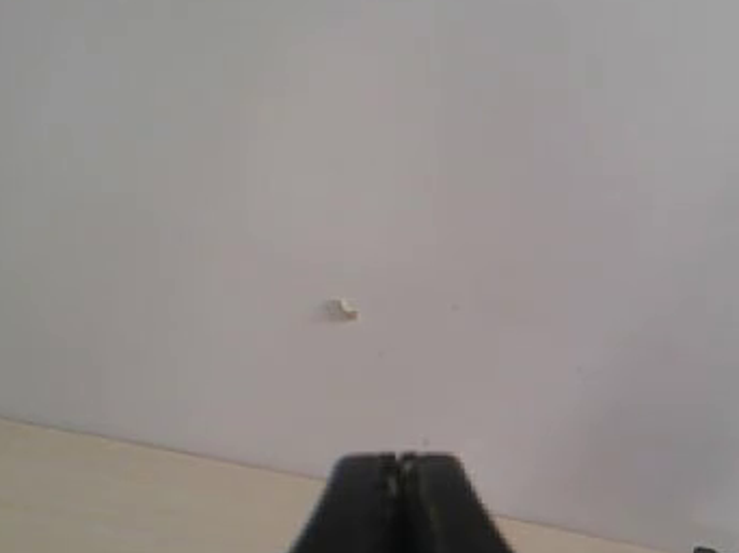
The 3D distance between the spot at <33, 366> and the spot at <230, 180> comes to 174 mm.
Going straight from the spot at <128, 538> to the spot at <217, 420> covers 123 mm.
The camera sees the spot at <128, 538> at a depth of 608 mm.
Between the spot at <426, 536> and the spot at <33, 366>, the one closer to the camera is the spot at <426, 536>.
Judging by eye, the spot at <230, 180> is 654 mm from the camera.
Looking through the camera, the spot at <152, 152> is about 640 mm away.
From the lens, the spot at <277, 545> is about 649 mm away.
